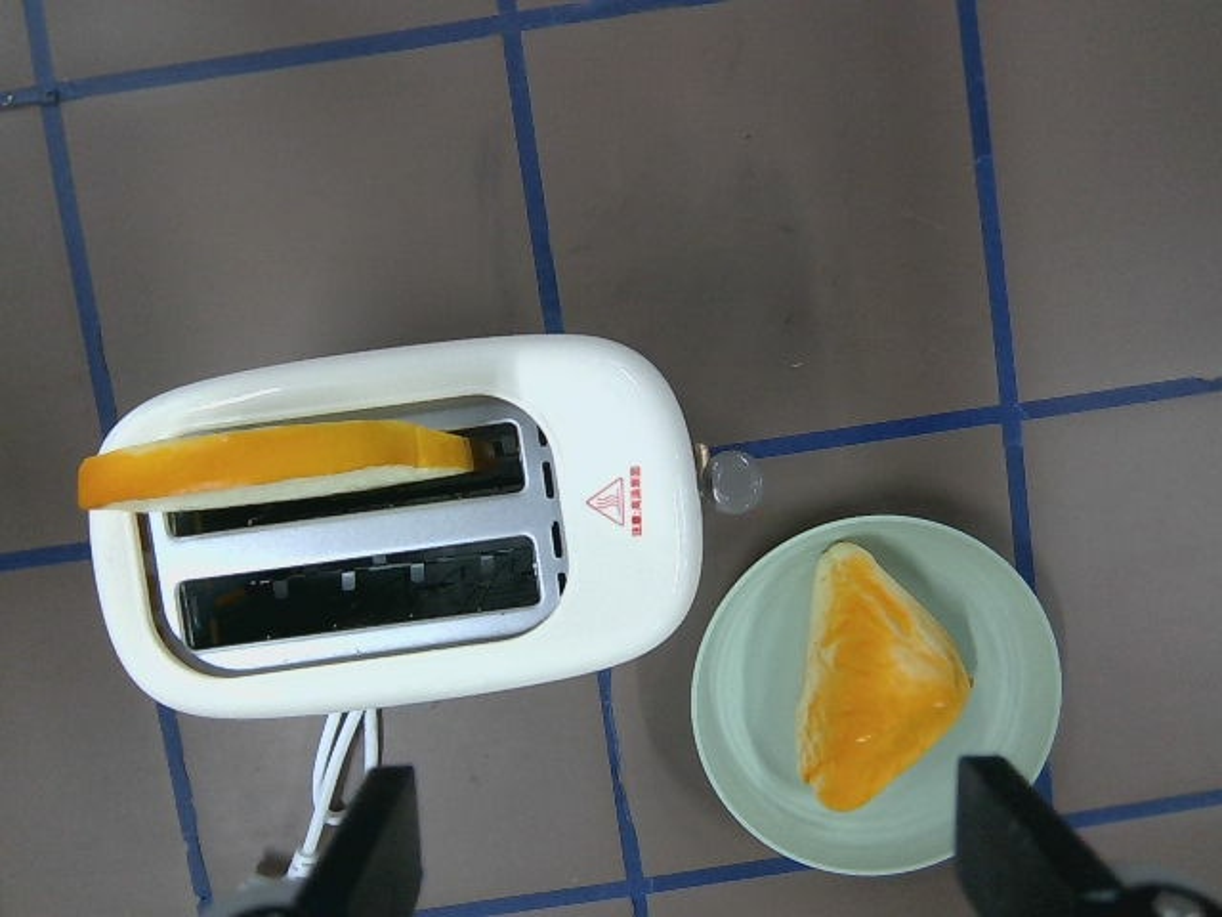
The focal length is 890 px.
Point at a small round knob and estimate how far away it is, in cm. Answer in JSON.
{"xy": [732, 482], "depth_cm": 33.9}
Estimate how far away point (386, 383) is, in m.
0.317
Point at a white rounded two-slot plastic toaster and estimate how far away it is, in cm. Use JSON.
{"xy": [632, 593], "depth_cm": 31.9}
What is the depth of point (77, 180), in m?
0.464
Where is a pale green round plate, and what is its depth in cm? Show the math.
Position in the image: (743, 728)
Edges: (735, 816), (1010, 566)
Size in pixels = √((1010 − 735)² + (816 − 566)²) = 372 px
Actual size ≈ 19.8 cm
Depth = focal length × actual size ÷ size in pixels = 890 × 19.8 ÷ 372 = 47.4 cm
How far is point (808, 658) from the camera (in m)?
0.470
